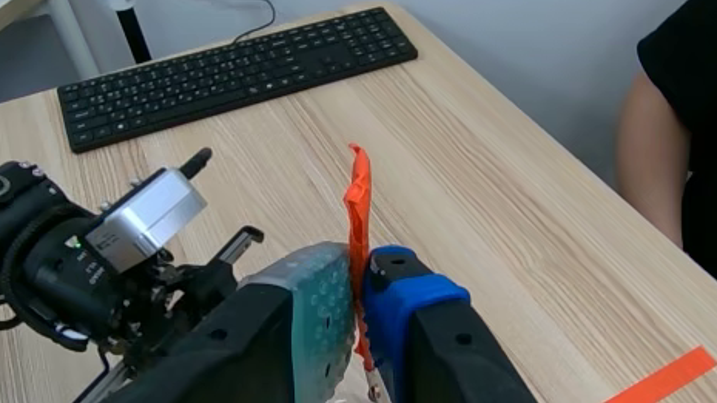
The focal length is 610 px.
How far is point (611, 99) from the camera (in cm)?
92.9
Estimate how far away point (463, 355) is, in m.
0.085
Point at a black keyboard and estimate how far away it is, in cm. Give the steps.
Pixel: (239, 71)
Edge pixels: (64, 122), (402, 31)
Span in the image = √((402 - 64)² + (122 - 31)²) = 350 px
Real span ≈ 41.7 cm
Distance = focal length × real span / span in the image = 610 × 41.7 / 350 = 72.7 cm
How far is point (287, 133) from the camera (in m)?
0.672
